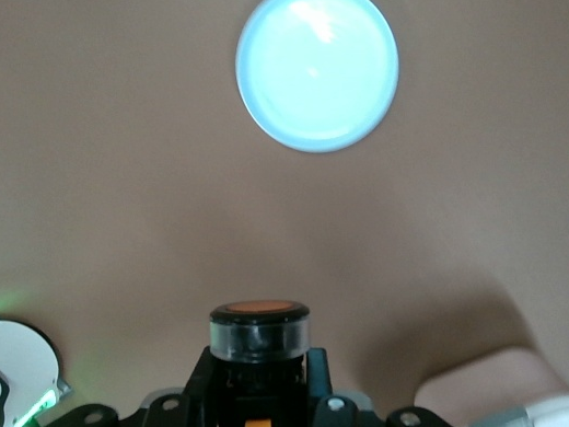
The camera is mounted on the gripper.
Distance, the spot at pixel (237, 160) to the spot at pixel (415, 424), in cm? 47.3cm
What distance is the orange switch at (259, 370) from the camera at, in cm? 13.9cm
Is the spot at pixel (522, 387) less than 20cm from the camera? no
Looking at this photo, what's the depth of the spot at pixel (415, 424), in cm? 10.5cm
